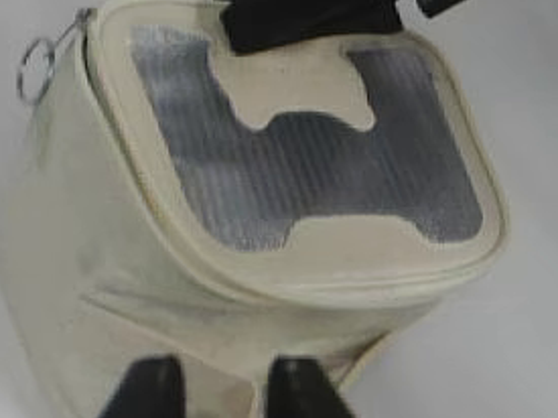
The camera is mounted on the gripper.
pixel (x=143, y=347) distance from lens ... 38 cm
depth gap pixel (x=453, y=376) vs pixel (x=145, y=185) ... 20 cm
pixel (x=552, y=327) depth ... 62 cm
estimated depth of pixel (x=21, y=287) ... 44 cm
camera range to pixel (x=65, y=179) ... 39 cm
